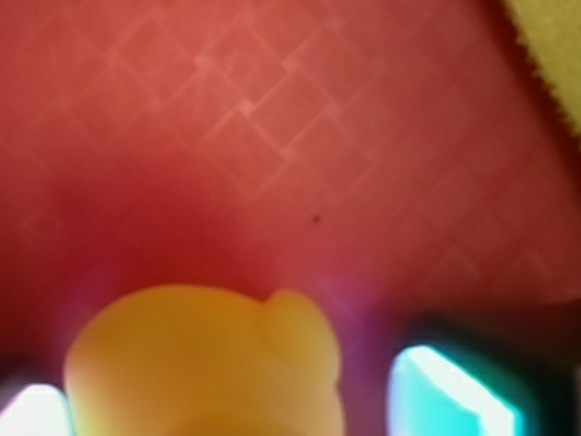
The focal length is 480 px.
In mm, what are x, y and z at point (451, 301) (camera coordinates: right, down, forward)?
(23, 12, 70)

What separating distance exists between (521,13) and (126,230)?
0.06 meters

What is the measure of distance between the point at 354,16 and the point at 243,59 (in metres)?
0.02

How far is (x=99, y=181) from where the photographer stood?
0.193ft

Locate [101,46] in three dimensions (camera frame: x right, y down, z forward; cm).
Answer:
(-2.4, -2.2, 5.7)

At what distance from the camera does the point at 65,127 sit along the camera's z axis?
0.186 ft

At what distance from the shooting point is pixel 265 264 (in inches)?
2.52

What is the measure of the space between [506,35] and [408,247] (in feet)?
0.11

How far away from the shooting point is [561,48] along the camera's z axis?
0.221 ft

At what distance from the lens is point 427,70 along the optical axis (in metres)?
0.07

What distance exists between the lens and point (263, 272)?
6.4 cm

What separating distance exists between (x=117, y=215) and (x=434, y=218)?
43 mm

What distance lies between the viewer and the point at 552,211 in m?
0.07

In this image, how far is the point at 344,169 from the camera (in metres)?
0.07

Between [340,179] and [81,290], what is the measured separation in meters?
0.04

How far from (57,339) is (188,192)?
0.086ft

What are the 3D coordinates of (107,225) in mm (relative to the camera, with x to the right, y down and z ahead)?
(-23, 1, 60)

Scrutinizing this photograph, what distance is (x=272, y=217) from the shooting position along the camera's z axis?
64 mm
